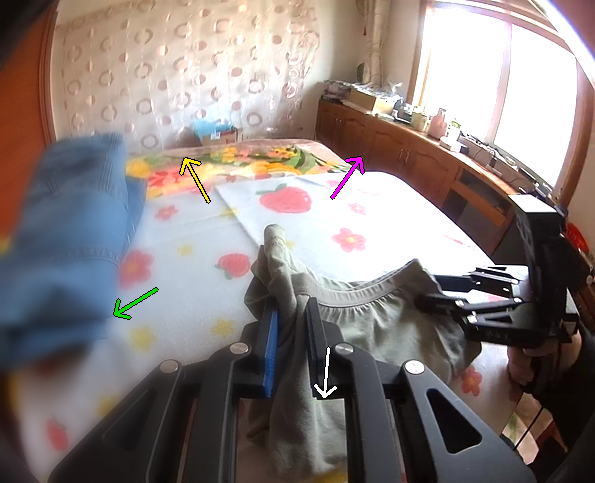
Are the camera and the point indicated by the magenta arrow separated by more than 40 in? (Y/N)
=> Y.
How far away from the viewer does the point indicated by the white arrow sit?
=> The depth is 2.4 in.
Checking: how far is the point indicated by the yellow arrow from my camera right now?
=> Close to 40.1 in.
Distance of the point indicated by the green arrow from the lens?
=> Close to 5.0 in.
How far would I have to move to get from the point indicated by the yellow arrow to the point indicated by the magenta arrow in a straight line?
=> Somewhere around 50.4 in.
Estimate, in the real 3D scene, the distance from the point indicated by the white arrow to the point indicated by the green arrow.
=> My estimate is 6.1 in.
